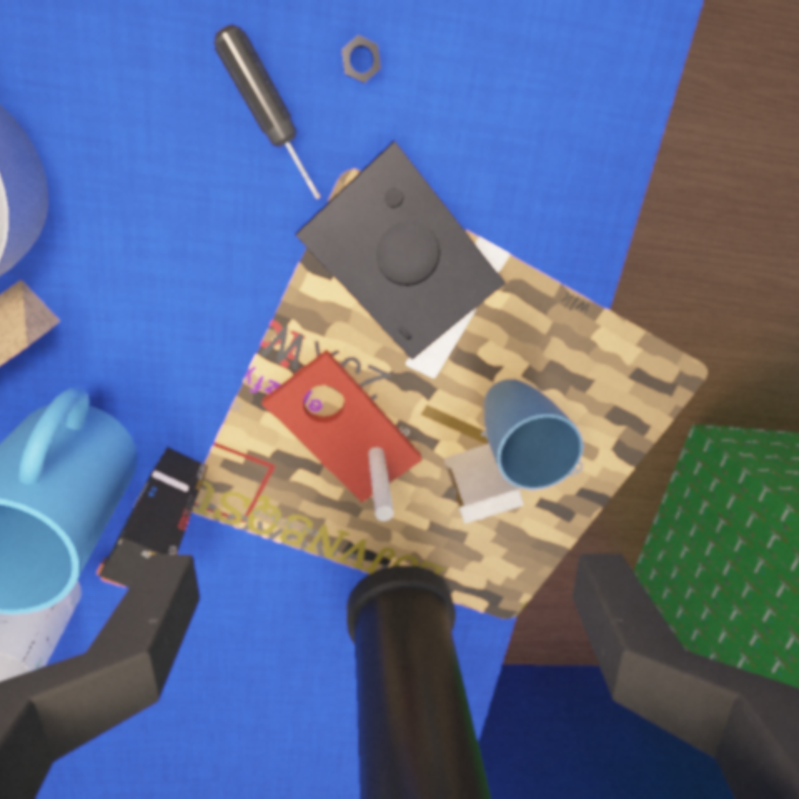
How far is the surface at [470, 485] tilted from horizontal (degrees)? 90 deg
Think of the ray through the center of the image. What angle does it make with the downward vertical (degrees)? 27 deg
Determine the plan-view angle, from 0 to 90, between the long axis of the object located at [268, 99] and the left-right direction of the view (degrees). 63 deg
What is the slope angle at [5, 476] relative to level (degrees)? 90 deg
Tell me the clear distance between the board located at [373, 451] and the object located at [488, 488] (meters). 0.017 metres
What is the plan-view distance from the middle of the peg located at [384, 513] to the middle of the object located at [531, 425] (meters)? 0.100 metres
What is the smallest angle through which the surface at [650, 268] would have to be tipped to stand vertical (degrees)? 90 deg
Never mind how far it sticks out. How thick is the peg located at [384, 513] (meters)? 0.011 metres
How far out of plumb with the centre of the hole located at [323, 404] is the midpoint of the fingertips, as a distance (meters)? 0.081 metres
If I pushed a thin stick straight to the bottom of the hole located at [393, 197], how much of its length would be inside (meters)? 0.005 metres
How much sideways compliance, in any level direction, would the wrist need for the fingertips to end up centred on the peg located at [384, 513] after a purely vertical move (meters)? 0.119 metres
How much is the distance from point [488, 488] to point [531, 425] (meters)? 0.058 metres
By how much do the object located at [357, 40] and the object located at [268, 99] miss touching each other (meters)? 0.035 metres
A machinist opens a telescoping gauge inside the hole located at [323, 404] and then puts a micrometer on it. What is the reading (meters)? 0.028 metres
